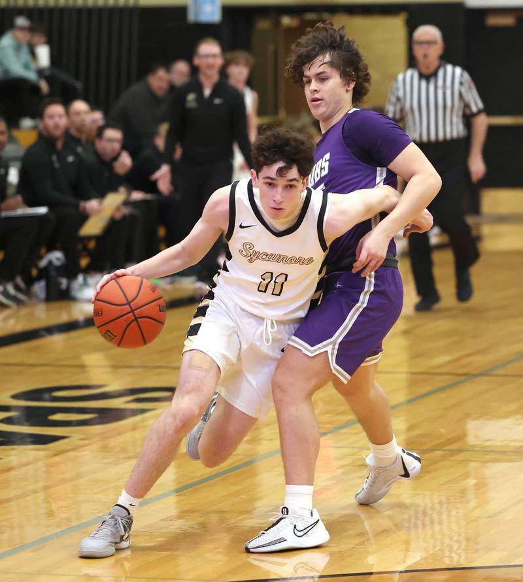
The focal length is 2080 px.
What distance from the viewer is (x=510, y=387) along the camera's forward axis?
10951 millimetres

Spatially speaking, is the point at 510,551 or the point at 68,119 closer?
the point at 510,551

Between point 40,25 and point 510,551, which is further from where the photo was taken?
point 40,25

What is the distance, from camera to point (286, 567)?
245 inches

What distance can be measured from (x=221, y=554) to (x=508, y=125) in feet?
77.2

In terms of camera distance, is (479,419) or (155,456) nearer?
(155,456)

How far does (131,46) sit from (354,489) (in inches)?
825

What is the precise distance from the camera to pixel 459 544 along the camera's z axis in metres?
6.52

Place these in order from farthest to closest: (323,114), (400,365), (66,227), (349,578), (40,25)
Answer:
(40,25)
(66,227)
(400,365)
(323,114)
(349,578)

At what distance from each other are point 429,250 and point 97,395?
542cm

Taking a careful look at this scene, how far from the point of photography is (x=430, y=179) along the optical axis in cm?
678

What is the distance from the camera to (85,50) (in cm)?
2729

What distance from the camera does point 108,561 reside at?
6351 mm

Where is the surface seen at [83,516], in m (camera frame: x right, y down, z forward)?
(-0.61, 0.78, 7.18)

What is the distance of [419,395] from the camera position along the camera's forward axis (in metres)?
10.6

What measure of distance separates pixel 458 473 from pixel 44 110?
30.6 feet

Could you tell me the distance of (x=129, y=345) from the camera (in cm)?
726

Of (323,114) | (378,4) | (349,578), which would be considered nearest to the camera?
(349,578)

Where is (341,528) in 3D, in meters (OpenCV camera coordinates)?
(0.27, 0.79, 6.96)

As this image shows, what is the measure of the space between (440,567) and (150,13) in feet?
77.5

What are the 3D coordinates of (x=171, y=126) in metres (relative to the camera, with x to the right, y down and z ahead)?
(-0.74, -1.35, 17.16)

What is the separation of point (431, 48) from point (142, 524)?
29.3 ft

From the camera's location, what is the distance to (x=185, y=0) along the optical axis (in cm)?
2908
